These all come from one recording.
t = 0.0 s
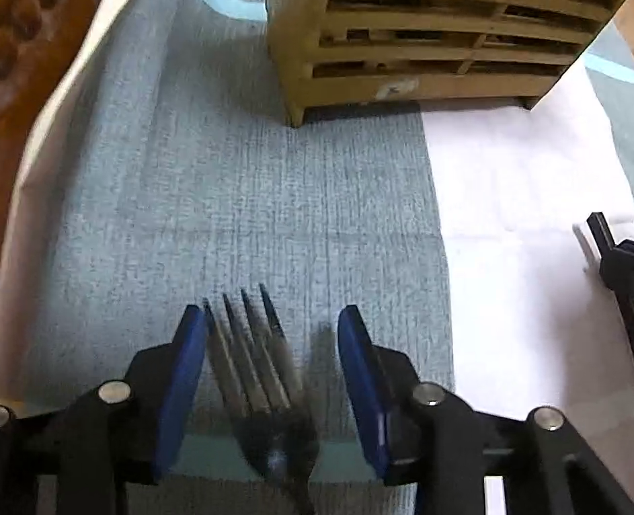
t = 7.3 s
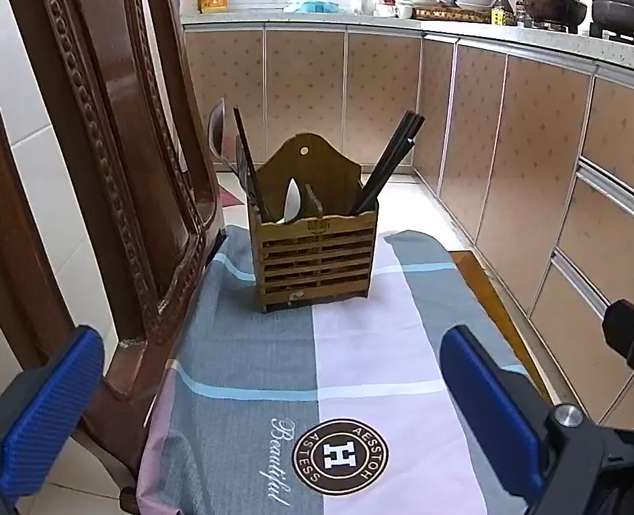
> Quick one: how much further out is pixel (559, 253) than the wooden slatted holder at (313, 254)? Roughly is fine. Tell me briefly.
By about 17 in.
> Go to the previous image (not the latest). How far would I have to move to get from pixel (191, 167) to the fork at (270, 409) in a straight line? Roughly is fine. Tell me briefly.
My estimate is 4 in.
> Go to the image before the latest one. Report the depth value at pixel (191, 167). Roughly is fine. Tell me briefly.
I'd estimate 6 in.
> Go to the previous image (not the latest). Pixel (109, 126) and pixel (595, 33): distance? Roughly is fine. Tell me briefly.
Looks like 8 in.
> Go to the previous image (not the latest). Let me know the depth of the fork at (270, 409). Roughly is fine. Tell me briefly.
Close to 5 in.
